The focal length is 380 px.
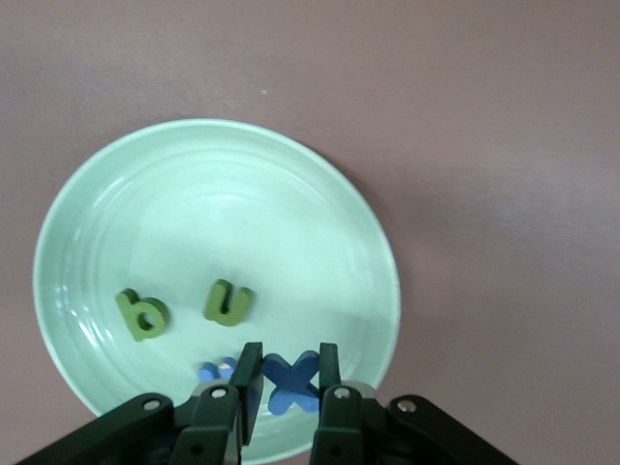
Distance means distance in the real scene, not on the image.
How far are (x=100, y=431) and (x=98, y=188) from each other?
5.54 inches

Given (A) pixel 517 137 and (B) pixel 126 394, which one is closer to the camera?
(A) pixel 517 137

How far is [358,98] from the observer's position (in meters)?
0.20

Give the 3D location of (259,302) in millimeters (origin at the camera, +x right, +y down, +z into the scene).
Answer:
(-32, 39, 224)

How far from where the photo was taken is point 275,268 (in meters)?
0.22

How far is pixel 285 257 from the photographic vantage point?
0.22m

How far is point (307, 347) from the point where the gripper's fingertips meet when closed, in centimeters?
6.4

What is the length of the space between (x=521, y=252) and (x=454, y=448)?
0.16 meters

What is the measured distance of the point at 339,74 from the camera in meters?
0.20

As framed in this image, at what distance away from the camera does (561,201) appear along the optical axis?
0.21 meters

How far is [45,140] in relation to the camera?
213 mm

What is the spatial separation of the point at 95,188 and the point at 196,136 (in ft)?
0.20

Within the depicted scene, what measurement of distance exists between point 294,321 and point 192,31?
17.0 cm

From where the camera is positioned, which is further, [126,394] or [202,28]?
[126,394]

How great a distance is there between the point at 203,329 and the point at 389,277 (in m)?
0.12

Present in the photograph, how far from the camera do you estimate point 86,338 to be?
0.22m

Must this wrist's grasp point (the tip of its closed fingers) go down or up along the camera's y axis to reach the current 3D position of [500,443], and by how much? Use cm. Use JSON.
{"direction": "down", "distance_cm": 7.3}

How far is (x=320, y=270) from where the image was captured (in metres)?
0.22

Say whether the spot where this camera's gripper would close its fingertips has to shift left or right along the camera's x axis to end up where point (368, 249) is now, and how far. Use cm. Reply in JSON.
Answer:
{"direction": "right", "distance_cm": 4.0}

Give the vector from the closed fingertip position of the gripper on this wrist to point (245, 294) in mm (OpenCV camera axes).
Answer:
(-29, -28, 54)

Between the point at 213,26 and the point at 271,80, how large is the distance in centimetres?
4.1

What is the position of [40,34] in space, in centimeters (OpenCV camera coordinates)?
(-14.7, -10.9, 20.1)

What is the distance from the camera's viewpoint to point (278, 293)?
22.2cm

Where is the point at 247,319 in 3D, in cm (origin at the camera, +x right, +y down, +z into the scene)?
(-4.0, 5.0, 22.7)
